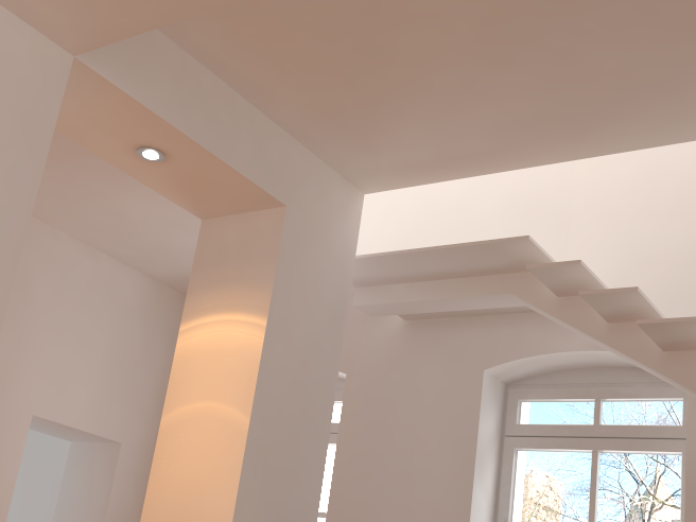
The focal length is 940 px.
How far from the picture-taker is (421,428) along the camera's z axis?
6.38 meters

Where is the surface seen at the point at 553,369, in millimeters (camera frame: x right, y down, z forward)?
(1375, 731, 6355)

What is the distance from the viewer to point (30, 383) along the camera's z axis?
22.2 ft

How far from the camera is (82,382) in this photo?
7.15 meters

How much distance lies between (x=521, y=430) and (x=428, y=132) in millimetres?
2374

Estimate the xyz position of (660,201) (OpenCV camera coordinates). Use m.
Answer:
(1.97, -0.38, 6.06)

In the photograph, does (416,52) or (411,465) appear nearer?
(416,52)

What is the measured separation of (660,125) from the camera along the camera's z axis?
4.65 m

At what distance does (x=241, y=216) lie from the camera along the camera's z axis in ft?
17.4

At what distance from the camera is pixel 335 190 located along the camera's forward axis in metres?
5.55

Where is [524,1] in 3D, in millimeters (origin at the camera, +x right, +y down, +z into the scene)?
(718, -1057, 3914)

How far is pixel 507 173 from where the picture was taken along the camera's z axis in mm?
6792

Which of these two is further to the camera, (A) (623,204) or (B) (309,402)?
(A) (623,204)

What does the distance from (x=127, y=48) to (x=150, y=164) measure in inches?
30.7

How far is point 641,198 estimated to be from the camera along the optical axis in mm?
6141

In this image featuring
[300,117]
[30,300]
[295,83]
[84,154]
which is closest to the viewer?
[295,83]

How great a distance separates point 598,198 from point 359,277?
168 cm

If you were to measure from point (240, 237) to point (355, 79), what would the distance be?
1176mm

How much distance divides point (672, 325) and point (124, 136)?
2.82 meters

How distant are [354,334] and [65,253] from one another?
7.57 feet

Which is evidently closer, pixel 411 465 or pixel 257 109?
pixel 257 109

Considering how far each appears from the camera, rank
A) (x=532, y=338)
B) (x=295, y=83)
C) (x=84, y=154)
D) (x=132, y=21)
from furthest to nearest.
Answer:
(x=532, y=338)
(x=84, y=154)
(x=295, y=83)
(x=132, y=21)

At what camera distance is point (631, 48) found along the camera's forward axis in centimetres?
411
